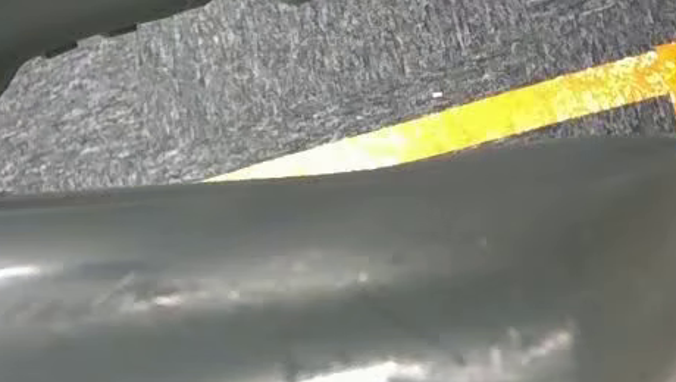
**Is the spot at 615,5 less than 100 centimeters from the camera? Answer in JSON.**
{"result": true}

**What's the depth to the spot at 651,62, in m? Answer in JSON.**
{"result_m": 0.579}

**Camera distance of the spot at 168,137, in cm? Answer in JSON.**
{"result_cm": 79.6}

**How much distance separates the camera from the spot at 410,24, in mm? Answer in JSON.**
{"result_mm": 673}

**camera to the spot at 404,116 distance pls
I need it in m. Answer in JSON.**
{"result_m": 0.676}

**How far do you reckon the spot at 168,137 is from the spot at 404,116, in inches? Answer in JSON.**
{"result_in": 12.0}

